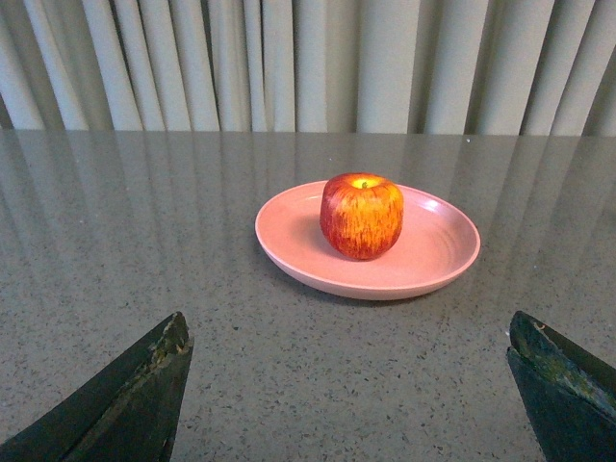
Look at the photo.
| estimated 3D distance, the plate located at column 433, row 263 to the apple located at column 363, row 217 (mm) | 82 |
| the apple width, estimated (mm) | 65 |
